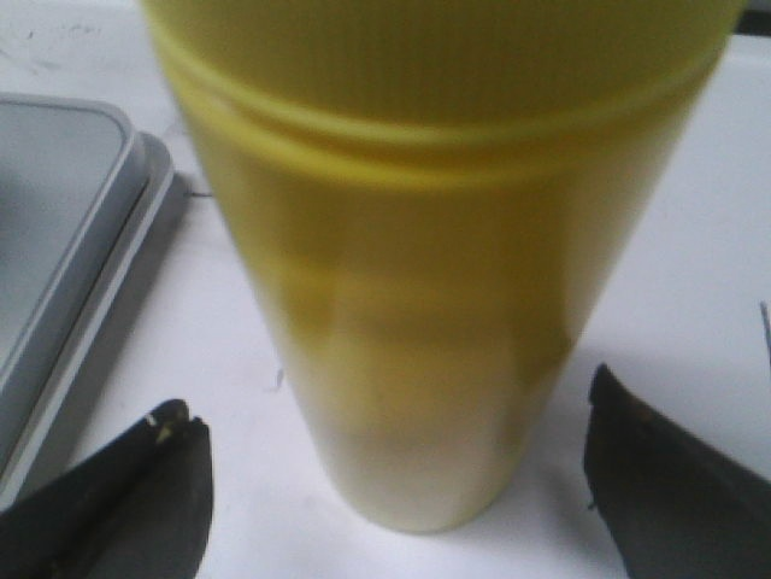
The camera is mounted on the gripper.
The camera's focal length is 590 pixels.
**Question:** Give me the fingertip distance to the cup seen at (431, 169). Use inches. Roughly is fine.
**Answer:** 3

